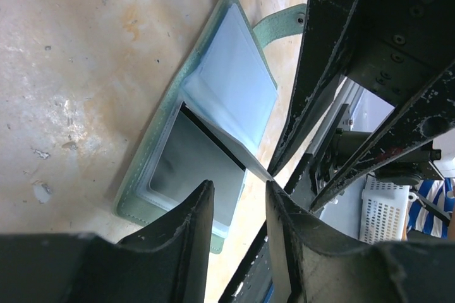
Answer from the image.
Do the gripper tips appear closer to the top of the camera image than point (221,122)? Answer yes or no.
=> No.
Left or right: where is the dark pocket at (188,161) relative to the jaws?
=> That's left.
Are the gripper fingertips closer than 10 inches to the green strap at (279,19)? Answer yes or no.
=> Yes
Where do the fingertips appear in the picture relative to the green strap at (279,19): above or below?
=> The fingertips appear below the green strap at (279,19) in the picture.
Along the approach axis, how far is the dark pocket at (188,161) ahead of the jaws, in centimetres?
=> Around 1.7 centimetres to go.
